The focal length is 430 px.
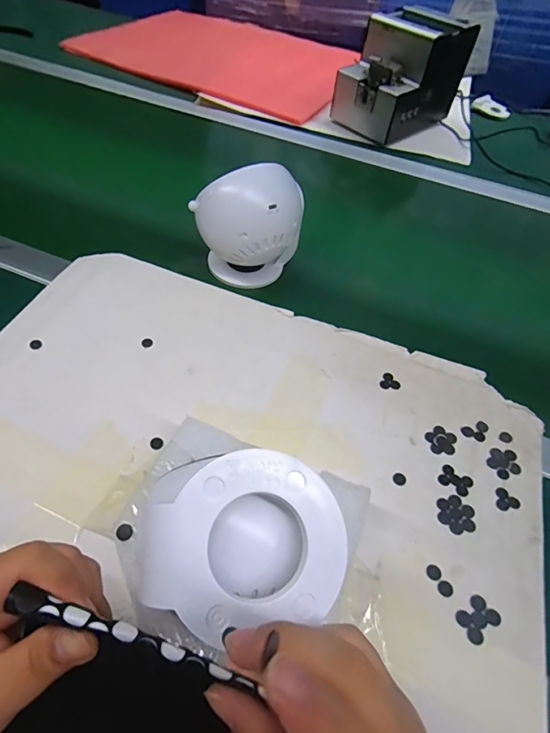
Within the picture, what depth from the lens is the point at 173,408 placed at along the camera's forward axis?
369mm

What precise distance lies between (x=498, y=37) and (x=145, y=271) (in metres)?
0.939

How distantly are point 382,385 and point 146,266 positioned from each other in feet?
0.912

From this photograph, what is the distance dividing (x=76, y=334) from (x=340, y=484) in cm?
28.0

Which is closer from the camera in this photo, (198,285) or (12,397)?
(12,397)

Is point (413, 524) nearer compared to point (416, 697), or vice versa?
point (416, 697)

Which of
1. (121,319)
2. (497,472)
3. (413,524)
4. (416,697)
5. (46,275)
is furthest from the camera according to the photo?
(46,275)

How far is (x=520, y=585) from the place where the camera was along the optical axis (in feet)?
1.038

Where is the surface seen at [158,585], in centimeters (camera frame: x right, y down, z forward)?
(-5.1, 9.5, 18.6)

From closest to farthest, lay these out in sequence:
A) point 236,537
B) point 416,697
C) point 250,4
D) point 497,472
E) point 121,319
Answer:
point 236,537, point 416,697, point 497,472, point 121,319, point 250,4

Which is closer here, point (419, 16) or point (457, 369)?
point (457, 369)

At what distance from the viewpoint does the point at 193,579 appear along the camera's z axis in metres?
0.187

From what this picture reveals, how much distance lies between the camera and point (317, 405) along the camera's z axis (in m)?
0.388

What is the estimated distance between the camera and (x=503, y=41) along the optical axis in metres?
0.896

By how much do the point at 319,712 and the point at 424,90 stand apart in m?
0.805

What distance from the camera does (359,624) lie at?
0.287 meters

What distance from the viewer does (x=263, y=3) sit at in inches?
38.41

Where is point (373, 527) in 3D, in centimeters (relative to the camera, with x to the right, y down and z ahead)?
(7.3, 12.0, 32.5)

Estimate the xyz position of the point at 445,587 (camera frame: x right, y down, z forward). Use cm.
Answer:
(11.9, 15.5, 30.8)

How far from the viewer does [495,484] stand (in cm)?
36.1

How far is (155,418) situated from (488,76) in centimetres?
105.5

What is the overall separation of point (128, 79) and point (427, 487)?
0.871 m

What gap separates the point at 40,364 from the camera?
1.253 ft
